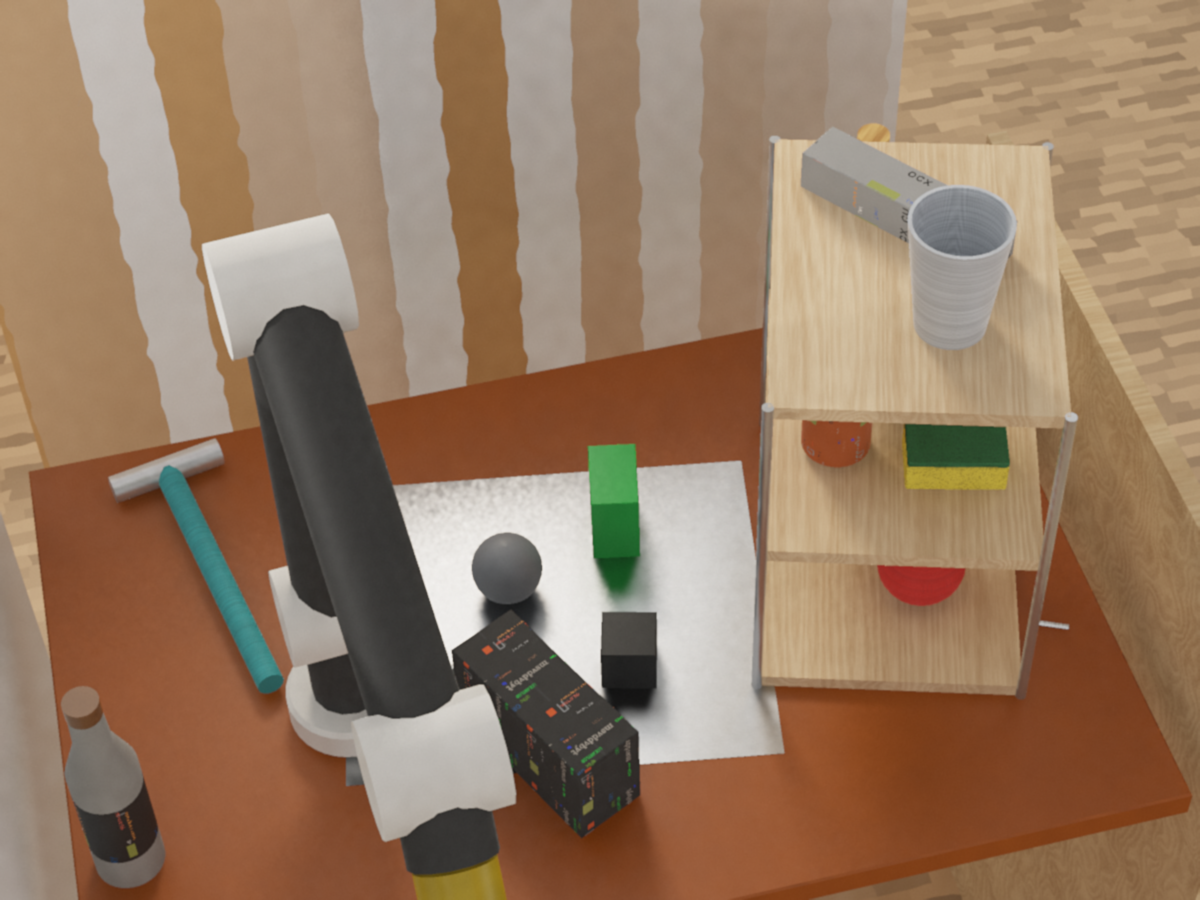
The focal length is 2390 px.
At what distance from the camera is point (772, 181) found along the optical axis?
212.4 centimetres

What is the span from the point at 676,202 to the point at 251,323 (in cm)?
96.2

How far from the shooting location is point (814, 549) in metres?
2.018

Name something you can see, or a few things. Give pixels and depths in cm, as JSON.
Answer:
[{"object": "bottle", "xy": [110, 795], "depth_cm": 193.8}, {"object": "cup", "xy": [951, 281], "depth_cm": 185.0}]

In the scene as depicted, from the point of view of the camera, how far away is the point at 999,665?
2.154 meters

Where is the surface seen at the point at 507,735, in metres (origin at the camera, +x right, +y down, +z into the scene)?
(-0.080, 0.248, 2.075)

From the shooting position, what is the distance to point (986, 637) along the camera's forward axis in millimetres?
2175

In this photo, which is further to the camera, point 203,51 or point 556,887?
point 203,51

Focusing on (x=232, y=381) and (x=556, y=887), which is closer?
(x=556, y=887)

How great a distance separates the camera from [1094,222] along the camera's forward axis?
12.620 ft

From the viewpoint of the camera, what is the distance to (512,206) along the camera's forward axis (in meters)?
2.537

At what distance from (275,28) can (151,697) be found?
2.124 ft

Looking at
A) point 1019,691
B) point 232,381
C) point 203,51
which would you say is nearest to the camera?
point 1019,691

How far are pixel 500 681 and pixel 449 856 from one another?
0.425 meters

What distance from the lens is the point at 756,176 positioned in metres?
2.591

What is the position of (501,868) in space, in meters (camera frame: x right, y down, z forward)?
(-0.084, 0.358, 2.044)

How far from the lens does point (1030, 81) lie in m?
4.080

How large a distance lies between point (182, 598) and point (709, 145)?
74.8 cm
